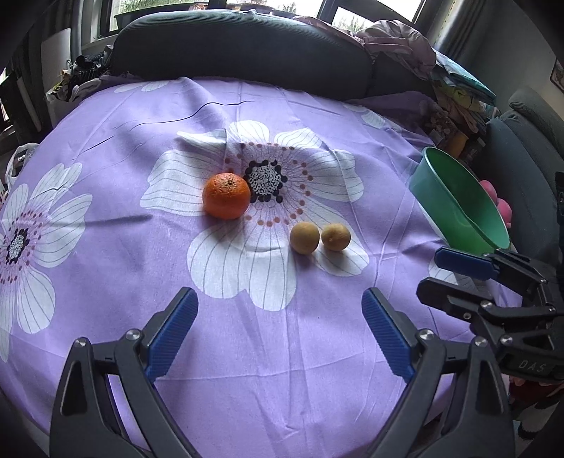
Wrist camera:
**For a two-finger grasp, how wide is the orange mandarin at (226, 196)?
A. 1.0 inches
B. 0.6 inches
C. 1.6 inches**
C

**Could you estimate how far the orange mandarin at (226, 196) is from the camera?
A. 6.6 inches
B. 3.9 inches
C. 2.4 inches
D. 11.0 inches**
A

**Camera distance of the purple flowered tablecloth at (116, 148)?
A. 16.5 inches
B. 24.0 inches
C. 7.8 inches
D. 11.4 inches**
C

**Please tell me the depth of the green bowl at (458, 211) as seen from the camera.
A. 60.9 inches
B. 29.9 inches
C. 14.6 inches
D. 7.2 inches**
D

